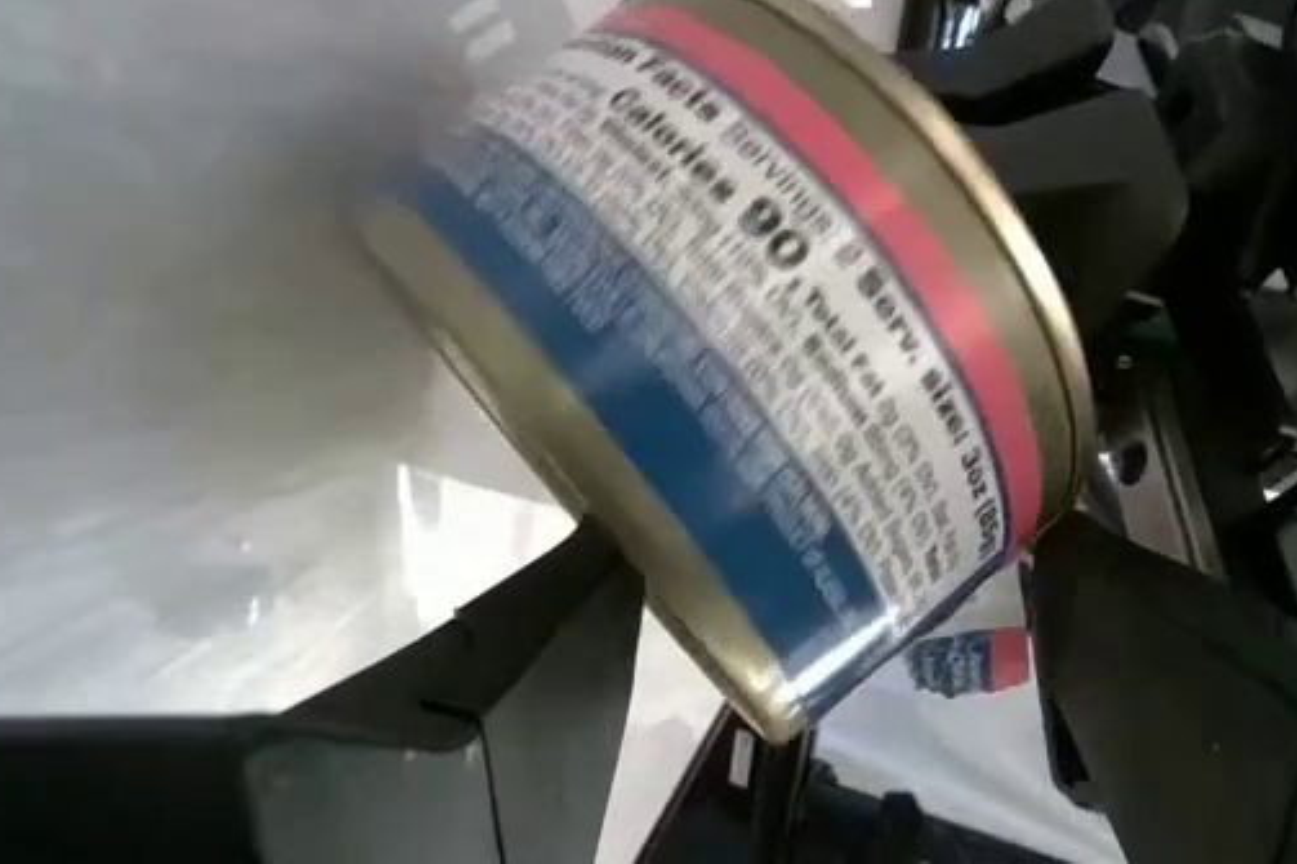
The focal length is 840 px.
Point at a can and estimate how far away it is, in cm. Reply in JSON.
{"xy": [705, 248], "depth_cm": 7.7}
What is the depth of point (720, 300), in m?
0.08
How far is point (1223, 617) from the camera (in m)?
0.07
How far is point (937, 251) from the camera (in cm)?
8.0
